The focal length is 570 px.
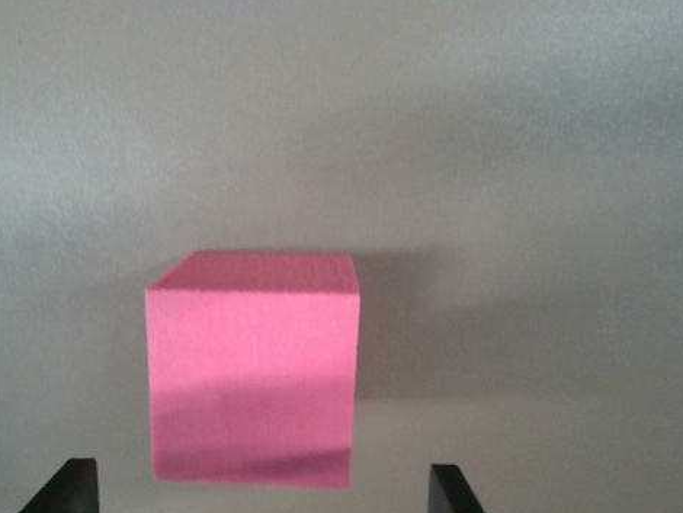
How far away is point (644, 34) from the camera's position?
19.7cm

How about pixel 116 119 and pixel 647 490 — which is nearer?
pixel 116 119

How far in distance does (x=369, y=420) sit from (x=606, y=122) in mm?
138

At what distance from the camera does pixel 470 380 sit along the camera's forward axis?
21.8cm

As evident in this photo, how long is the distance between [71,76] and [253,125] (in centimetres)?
6.6

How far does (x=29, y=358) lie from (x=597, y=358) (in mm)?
220

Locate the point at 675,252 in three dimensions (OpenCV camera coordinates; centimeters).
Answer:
(12.0, -0.1, 21.1)

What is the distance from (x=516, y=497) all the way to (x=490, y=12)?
0.183 m

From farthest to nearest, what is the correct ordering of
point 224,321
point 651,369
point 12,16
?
point 651,369, point 12,16, point 224,321

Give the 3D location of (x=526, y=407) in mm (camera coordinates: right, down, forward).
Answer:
(71, 59, 221)

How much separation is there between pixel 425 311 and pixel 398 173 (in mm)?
52

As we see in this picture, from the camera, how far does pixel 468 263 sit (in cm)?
21.0

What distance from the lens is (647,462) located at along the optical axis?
22.6cm

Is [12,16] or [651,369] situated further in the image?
[651,369]

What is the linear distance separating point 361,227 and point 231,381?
0.257 ft

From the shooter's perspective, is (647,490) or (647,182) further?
(647,490)

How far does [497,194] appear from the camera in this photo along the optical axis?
20.5 cm

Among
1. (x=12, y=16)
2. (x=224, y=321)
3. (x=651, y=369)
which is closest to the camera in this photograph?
(x=224, y=321)

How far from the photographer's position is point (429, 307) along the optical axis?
8.36 inches

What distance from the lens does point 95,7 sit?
190 millimetres

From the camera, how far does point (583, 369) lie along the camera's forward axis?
218 mm

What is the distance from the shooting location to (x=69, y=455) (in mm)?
220

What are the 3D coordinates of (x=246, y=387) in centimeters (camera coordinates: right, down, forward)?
(-2.7, 3.7, 15.5)
